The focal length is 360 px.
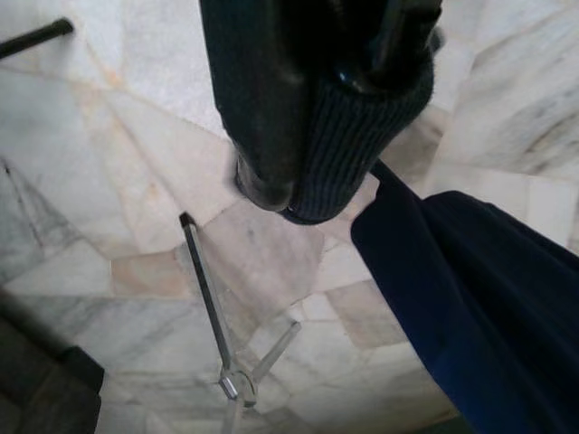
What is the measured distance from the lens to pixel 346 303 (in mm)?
947

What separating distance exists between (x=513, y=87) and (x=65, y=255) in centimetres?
103.0

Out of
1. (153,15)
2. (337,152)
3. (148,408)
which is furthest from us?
(148,408)

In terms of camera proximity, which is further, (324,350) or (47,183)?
(324,350)

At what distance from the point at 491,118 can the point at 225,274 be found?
0.675 meters

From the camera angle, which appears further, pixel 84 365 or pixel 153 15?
pixel 84 365

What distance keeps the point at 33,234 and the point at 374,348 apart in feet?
3.032

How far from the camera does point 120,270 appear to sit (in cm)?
86.8

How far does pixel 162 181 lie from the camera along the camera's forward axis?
2.496 ft

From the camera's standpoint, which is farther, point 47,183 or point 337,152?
point 47,183

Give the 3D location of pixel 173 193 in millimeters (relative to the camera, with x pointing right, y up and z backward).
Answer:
(-251, 62, -775)

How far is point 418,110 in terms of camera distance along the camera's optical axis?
0.198ft

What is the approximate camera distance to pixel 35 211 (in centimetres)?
79.1

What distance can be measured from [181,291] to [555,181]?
91.6 cm

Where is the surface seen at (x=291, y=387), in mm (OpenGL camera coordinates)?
(6, -509, -1100)

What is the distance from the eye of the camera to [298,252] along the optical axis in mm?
863

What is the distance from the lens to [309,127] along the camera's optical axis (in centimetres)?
6.1

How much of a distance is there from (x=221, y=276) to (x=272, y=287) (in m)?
0.132

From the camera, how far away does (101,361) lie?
3.296ft

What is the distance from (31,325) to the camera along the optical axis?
927 mm

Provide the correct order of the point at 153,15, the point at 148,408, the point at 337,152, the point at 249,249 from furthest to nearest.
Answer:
the point at 148,408, the point at 249,249, the point at 153,15, the point at 337,152

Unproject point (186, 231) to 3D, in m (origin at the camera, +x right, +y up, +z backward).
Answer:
(-0.221, -0.022, -0.773)
